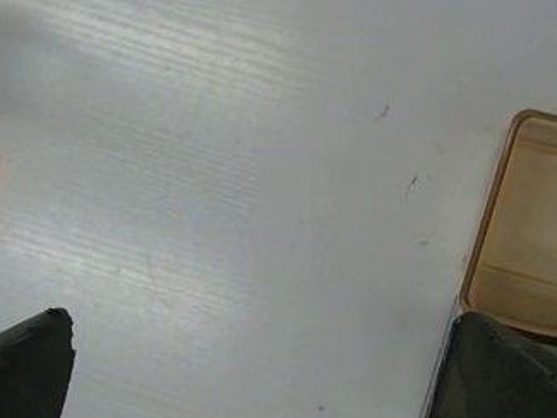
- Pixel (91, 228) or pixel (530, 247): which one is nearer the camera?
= pixel (530, 247)
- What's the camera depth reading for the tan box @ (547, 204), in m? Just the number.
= 0.309
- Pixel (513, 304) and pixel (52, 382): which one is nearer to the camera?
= pixel (52, 382)
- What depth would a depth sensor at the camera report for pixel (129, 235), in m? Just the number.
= 0.356
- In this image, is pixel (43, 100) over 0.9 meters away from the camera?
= no
